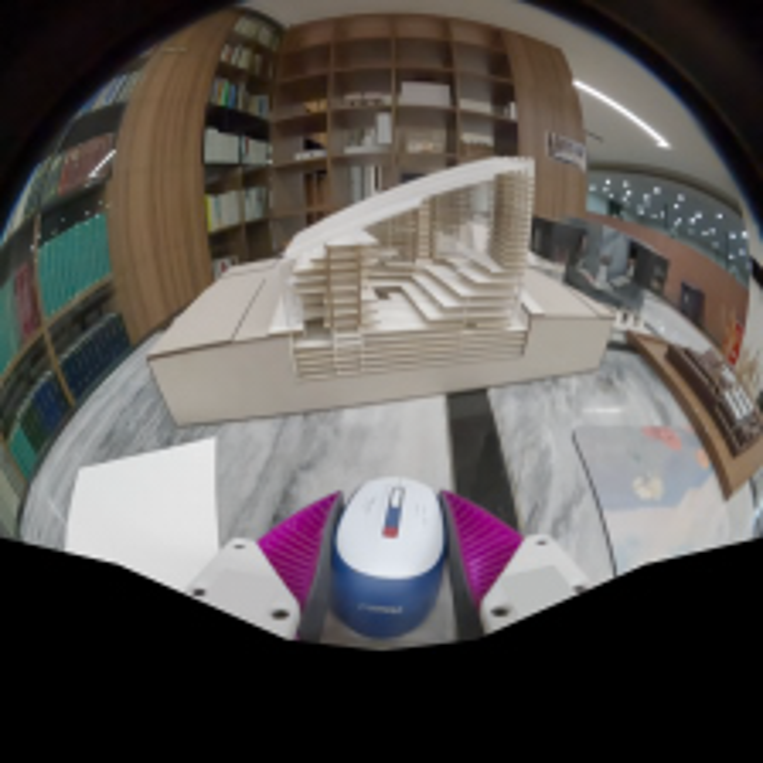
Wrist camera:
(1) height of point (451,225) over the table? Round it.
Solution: Approximately 16 centimetres.
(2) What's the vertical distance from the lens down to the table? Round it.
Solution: Approximately 19 centimetres.
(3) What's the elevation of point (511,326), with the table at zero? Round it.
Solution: Approximately 7 centimetres.
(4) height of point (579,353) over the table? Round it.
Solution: Approximately 4 centimetres.
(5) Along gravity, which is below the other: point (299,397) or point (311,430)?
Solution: Point (311,430).
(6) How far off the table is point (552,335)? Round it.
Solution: Approximately 6 centimetres.
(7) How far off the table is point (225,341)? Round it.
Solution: Approximately 9 centimetres.
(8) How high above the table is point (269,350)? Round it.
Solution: Approximately 7 centimetres.
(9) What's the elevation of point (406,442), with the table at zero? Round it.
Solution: Approximately 0 centimetres.
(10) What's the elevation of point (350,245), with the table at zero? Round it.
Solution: Approximately 15 centimetres.
